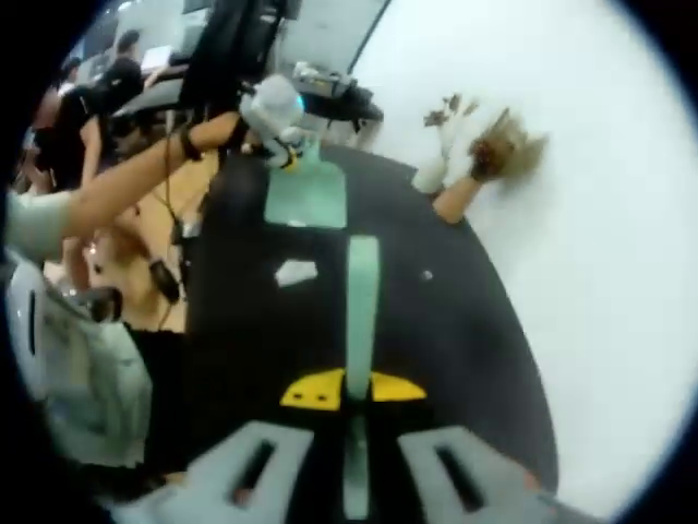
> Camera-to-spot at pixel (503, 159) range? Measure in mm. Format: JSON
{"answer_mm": 418}
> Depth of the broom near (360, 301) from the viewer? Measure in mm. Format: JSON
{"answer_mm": 74}
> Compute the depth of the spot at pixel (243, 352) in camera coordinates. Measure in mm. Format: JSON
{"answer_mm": 224}
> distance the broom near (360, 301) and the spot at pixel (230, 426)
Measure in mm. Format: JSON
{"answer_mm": 227}
